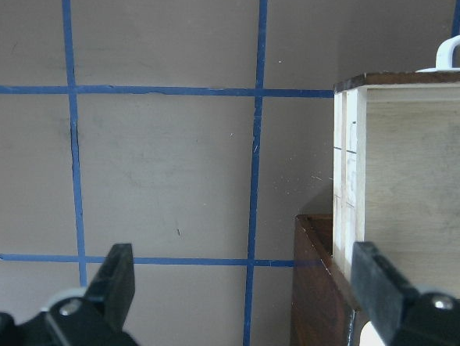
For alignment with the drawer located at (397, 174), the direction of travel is right.
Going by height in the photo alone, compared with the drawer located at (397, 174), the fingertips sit lower.
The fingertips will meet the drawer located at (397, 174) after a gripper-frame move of 168 mm right, 22 mm down and 214 mm forward.
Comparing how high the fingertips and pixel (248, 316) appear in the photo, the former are higher.
